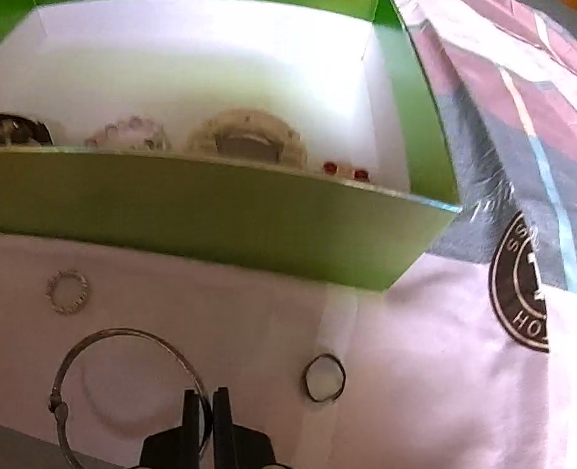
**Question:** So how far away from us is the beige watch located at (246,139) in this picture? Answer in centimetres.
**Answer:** The depth is 18.1 centimetres.

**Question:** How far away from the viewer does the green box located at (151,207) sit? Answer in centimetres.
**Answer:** I'd say 14.2 centimetres.

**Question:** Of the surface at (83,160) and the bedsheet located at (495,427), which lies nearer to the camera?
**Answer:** Closer: the surface at (83,160)

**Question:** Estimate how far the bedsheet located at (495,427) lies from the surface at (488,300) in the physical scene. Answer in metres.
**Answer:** Roughly 0.069 metres.

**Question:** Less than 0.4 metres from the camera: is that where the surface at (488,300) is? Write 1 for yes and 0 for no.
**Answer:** 1

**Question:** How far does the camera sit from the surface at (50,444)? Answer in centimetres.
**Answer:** Approximately 12.2 centimetres.

